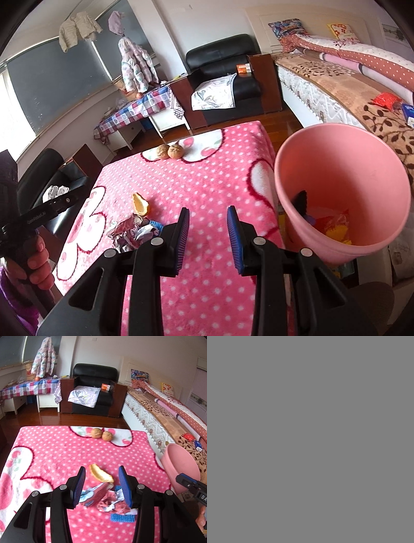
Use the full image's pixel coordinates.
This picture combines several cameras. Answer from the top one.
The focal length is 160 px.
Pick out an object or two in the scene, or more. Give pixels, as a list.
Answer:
- bin [361, 168]

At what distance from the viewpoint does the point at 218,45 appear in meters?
1.376

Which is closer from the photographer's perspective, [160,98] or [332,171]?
[332,171]

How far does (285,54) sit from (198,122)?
3.583 ft

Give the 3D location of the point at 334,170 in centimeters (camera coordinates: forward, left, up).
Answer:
(24.8, -25.6, -0.1)

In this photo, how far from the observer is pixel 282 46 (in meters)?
1.207

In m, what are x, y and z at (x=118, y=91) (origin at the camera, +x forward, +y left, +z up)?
(2.100, 1.471, 1.309)

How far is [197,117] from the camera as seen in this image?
147.4 cm

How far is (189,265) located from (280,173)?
165 millimetres

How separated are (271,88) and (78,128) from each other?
7.259 ft

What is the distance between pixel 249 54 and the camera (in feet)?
4.384

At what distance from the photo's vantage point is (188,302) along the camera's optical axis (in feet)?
0.452

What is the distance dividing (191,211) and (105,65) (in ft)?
9.350

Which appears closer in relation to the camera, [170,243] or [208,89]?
[170,243]

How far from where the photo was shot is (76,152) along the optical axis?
2.965ft

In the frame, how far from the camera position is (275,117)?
1.240 metres

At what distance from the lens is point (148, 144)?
182.6 cm

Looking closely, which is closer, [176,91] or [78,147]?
[176,91]
